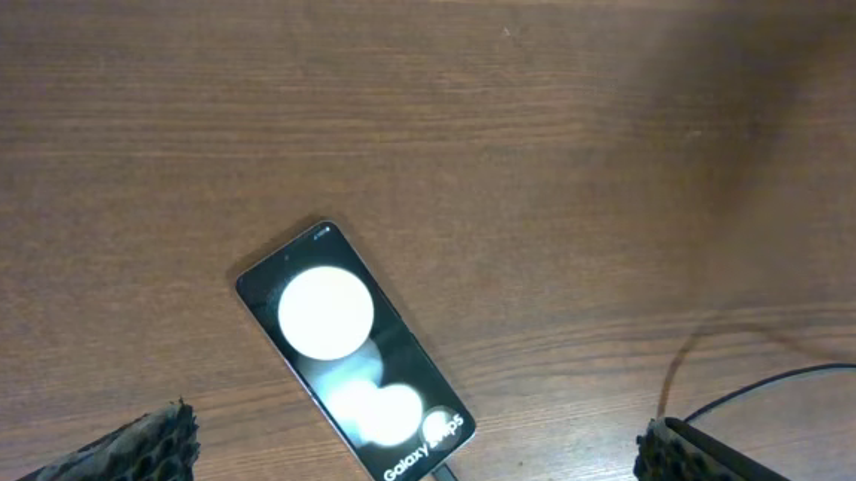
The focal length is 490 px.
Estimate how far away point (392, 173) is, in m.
0.315
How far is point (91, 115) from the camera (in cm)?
27.9
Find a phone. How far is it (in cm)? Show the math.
Location: (340, 334)
Edge pixels: (280, 248), (434, 468)
Span in the image = sqrt((434 - 280)^2 + (468 - 248)^2) = 269 px
True span ≈ 16.3 cm
Distance from the camera = focal length * true span / span in the image = 490 * 16.3 / 269 = 29.7 cm
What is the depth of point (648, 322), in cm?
34.6
